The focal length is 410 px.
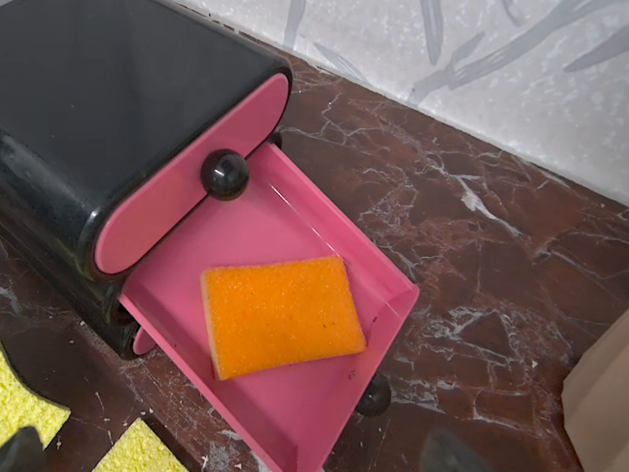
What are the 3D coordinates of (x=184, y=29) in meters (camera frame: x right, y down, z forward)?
(-0.092, -0.136, 0.268)

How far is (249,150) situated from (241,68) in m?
0.058

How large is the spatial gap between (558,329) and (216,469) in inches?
12.75

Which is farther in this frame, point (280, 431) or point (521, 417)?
point (521, 417)

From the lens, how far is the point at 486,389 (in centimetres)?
38.1

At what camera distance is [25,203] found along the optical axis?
0.190 metres

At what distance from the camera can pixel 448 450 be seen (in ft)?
0.309

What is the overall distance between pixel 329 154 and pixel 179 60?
0.266 metres

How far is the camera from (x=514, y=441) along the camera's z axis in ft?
1.189

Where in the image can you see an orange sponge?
[281, 307]

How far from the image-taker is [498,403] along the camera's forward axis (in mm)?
376

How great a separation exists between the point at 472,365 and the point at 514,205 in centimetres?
19.5

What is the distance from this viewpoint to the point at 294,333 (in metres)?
0.303

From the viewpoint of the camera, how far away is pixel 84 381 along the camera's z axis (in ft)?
0.993

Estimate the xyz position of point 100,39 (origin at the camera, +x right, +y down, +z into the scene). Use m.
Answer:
(-0.144, -0.124, 0.246)

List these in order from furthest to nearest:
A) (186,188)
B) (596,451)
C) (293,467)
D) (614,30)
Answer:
(614,30)
(596,451)
(293,467)
(186,188)

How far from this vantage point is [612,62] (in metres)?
0.487

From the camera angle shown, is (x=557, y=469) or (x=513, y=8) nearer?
(x=557, y=469)
